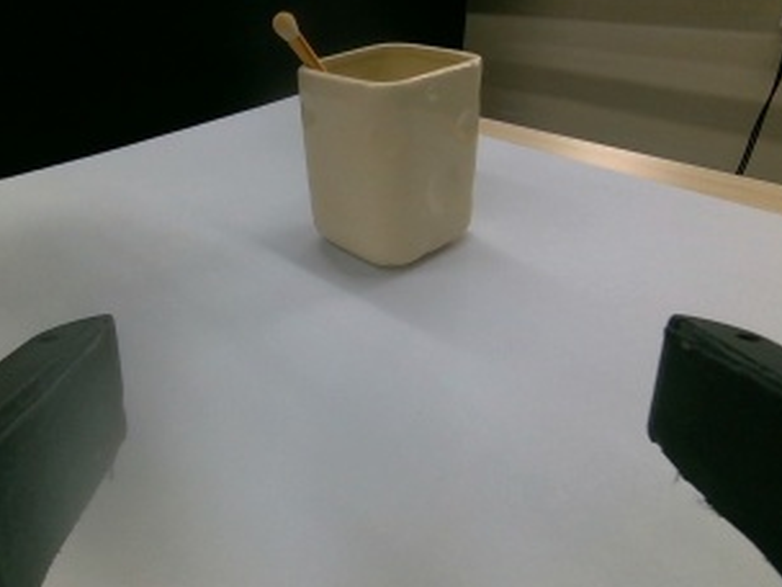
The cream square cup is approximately 10 cm in width.
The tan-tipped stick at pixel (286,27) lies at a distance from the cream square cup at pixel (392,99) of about 8 cm.
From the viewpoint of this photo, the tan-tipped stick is 30 cm away.
